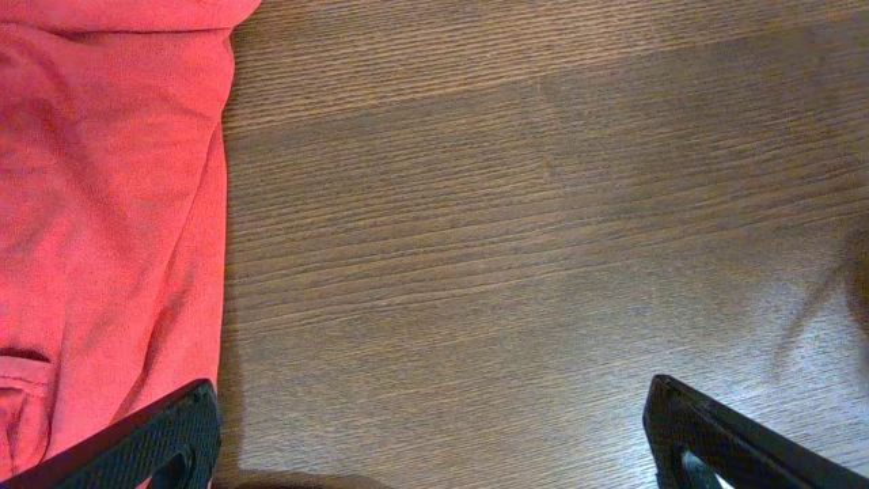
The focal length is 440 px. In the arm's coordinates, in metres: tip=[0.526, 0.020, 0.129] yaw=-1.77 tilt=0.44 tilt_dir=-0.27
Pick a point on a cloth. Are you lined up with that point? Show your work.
Cloth: at (116, 65)
Spot straight below the gripper: (425, 305)
Gap right in the image ≈ -0.143 m
Gap up in the image ≈ 0.113 m
Image right, in the arm's axes = (cos(yaw), sin(yaw)) = (cos(-1.77), sin(-1.77)) = (-0.198, -0.980)
Image up, in the arm's axes = (-sin(yaw), cos(yaw)) = (0.980, -0.198)
Move = gap right × image right + gap up × image up = -0.143 × (-0.198, -0.980) + 0.113 × (0.980, -0.198) = (0.139, 0.118) m
New position = tip + move = (0.526, 0.020) + (0.139, 0.118) = (0.665, 0.138) m
Distance to move = √(0.139² + 0.118²) = 0.182 m
Lined up (within 0.02 m)? 0.182 ≥ 0.02, so no
